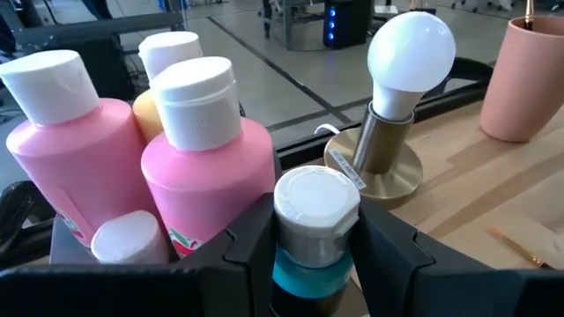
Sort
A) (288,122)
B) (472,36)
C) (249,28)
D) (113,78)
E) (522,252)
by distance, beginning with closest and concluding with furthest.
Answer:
(522,252) < (288,122) < (113,78) < (472,36) < (249,28)

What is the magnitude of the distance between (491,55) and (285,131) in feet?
8.097

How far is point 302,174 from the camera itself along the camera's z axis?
0.315 feet

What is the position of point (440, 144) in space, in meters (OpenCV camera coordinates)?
(0.187, -0.019, 0.339)

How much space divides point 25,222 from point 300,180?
0.937 feet

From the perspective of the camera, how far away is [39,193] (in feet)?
0.841

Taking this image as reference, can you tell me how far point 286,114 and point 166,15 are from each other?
1.493 meters

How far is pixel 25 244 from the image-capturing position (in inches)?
8.66

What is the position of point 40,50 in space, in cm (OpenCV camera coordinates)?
(-172.3, -77.8, 199.5)

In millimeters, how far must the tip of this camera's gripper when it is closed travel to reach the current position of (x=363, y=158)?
168

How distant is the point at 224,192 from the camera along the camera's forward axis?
9.1 centimetres

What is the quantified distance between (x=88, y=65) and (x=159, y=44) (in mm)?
2591

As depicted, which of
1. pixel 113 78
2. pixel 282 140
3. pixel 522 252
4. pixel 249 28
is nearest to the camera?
pixel 522 252

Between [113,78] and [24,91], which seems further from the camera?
[113,78]

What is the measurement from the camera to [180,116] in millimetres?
83

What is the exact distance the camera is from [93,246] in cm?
10.9

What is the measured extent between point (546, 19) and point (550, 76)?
0.078m

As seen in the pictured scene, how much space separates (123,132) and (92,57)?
257.7cm

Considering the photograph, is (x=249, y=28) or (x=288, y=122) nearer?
(x=288, y=122)

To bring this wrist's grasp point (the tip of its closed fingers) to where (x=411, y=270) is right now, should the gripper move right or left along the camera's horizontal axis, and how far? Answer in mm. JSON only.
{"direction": "right", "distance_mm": 17}

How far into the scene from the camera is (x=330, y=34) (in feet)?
10.672

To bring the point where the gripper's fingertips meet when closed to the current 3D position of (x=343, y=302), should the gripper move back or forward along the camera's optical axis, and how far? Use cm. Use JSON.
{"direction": "forward", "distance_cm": 8.6}

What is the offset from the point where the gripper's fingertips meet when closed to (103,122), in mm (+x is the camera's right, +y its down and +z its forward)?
(-83, -34, 5)

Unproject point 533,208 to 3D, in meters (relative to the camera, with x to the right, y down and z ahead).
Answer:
(0.229, 0.044, 0.258)

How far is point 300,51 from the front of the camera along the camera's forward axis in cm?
323.3

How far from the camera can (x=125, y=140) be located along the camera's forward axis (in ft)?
0.393

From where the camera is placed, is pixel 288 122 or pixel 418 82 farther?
pixel 288 122
